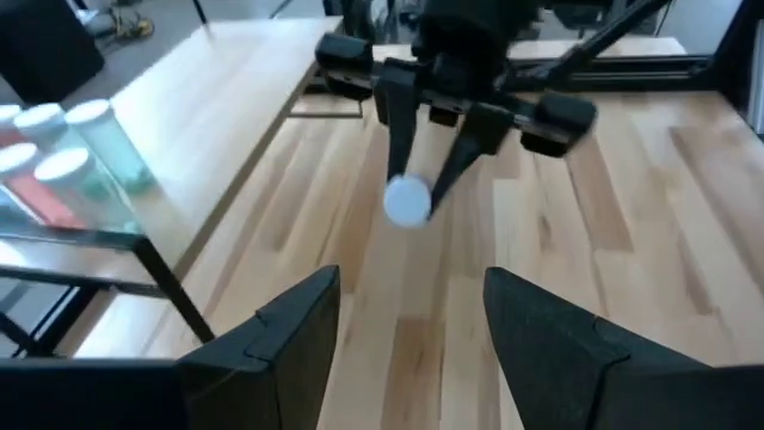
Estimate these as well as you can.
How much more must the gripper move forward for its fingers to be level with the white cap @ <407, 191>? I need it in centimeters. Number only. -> 15.2
